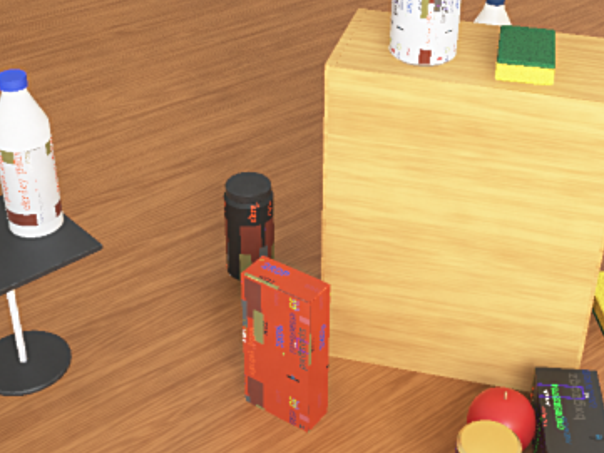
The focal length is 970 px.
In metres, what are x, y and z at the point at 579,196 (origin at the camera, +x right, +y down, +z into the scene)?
(0.302, -0.032, 1.043)

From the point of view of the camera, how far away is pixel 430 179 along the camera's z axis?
3.550 feet

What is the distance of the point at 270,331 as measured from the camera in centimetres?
111.5

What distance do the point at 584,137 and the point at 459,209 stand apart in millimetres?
167

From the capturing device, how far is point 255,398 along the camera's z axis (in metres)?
1.194

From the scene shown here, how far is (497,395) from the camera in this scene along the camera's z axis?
1112 millimetres

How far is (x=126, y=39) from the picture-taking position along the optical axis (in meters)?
2.071

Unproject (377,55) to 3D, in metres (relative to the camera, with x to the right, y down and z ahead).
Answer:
(0.083, -0.188, 1.060)

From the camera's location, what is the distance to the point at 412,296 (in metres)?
1.182

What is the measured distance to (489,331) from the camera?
1.181 m

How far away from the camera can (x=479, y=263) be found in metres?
1.128

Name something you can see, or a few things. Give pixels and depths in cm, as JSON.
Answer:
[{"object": "can", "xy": [425, 7], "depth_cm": 99.5}, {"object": "box", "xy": [286, 341], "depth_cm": 110.6}, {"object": "bottle", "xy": [25, 159], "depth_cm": 109.7}]

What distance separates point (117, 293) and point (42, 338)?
0.421ft

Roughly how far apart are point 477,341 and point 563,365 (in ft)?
0.350
